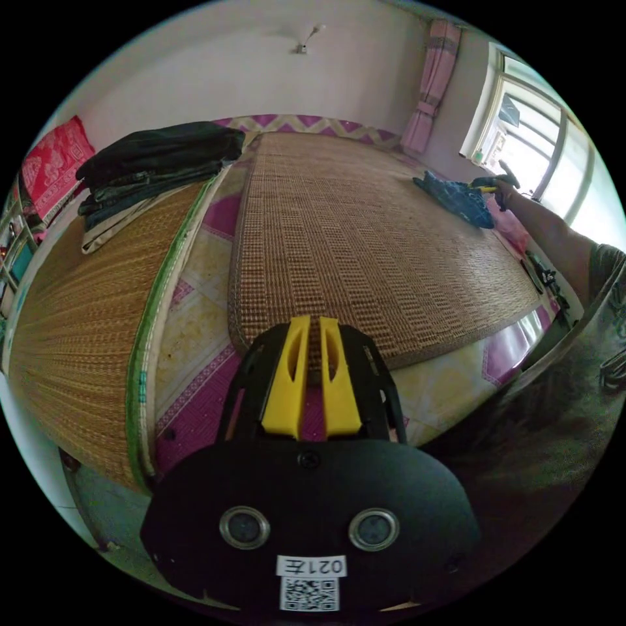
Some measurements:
Estimate the distance from the camera to point (214, 368). Report lengths in centimeters. Reply in plain English.
=> I'd estimate 16.5 cm.
Estimate the distance from the camera to point (389, 316). Report lengths in centimeters. Reply in plain English.
=> I'd estimate 21.4 cm.
Estimate the distance from the camera to point (471, 304). Report lengths in centimeters. Reply in plain English.
=> I'd estimate 25.6 cm.
Estimate the distance from the camera to point (236, 219). Report lengths in centimeters. Reply in plain English.
=> I'd estimate 29.0 cm.
Estimate the distance from the camera to point (200, 272). Report lengths in centimeters. Reply in plain English.
=> I'd estimate 22.4 cm.
